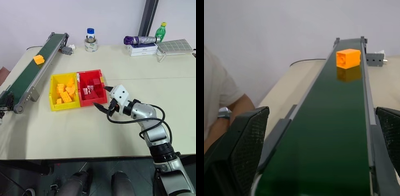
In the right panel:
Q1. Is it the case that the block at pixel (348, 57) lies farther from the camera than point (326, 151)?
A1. yes

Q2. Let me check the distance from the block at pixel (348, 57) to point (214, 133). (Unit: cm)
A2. about 52.7 cm

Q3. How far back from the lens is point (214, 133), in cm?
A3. about 58.5 cm

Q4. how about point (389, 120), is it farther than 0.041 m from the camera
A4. yes

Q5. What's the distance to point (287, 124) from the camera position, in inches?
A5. about 6.6 in

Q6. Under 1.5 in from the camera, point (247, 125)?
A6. no

